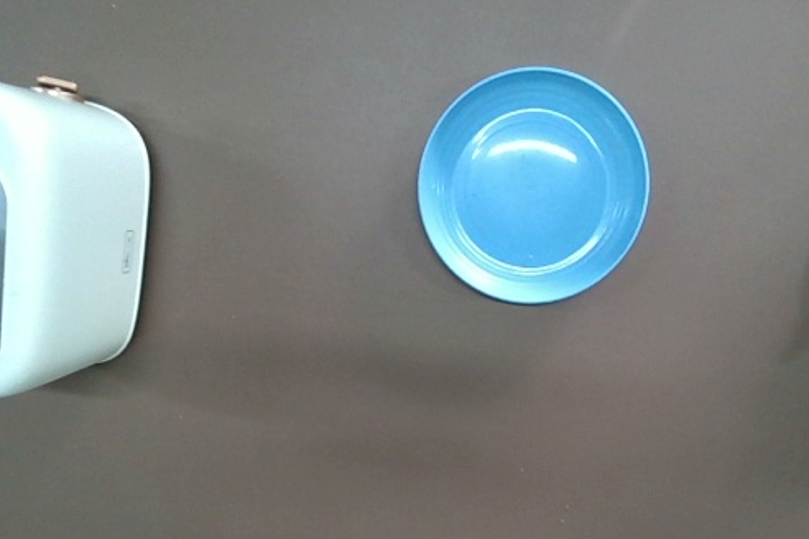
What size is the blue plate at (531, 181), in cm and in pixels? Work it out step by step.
True size ≈ 20.0 cm
Opposite edges: (534, 68), (534, 303)
Size in the image = 303 − 68 = 235 px
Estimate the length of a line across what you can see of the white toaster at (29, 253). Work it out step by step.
True size ≈ 21.3 cm
Opposite edges: (29, 89), (29, 388)
Size in the image = 388 − 89 = 299 px
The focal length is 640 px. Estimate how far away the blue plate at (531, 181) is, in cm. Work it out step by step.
Distance from the camera = focal length × true size ÷ size in the image = 640 × 20.0 ÷ 235 = 54.5 cm
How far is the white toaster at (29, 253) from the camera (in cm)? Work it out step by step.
Distance from the camera = focal length × true size ÷ size in the image = 640 × 21.3 ÷ 299 = 45.6 cm
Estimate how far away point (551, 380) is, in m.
0.614
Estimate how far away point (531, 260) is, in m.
0.583
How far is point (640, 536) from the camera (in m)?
0.648
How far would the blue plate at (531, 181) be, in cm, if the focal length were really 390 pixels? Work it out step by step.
Distance from the camera = focal length × true size ÷ size in the image = 390 × 20.0 ÷ 235 = 33.2 cm
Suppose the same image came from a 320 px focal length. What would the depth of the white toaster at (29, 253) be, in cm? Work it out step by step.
Distance from the camera = focal length × true size ÷ size in the image = 320 × 21.3 ÷ 299 = 22.8 cm
